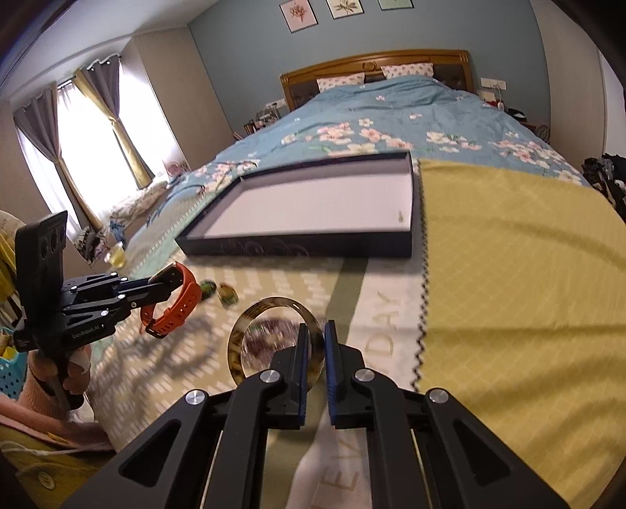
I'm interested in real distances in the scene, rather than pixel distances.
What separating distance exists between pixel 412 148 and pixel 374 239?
0.53 meters

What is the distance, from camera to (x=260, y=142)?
3.758ft

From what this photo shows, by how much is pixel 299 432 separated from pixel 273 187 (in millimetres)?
357

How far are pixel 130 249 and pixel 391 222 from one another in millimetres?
526

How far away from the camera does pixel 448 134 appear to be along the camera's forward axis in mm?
650

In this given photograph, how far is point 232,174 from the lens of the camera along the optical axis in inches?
35.74

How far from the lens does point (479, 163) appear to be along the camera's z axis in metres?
0.43

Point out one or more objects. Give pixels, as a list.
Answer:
- tortoiseshell bangle (238, 341)
- curtained window (90, 152)

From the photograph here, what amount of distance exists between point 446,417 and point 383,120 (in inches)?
40.77

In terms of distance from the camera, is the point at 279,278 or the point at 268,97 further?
the point at 268,97

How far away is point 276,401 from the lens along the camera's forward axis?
0.07 metres

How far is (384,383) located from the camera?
0.07 m

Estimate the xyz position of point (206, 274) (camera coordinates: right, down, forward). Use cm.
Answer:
(-12.7, 0.4, 26.3)

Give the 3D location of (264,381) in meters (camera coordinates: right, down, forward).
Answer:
(-0.016, 0.035, 0.069)

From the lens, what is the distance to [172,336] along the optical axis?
0.21 metres

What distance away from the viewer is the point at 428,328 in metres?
0.14

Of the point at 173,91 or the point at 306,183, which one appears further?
the point at 173,91
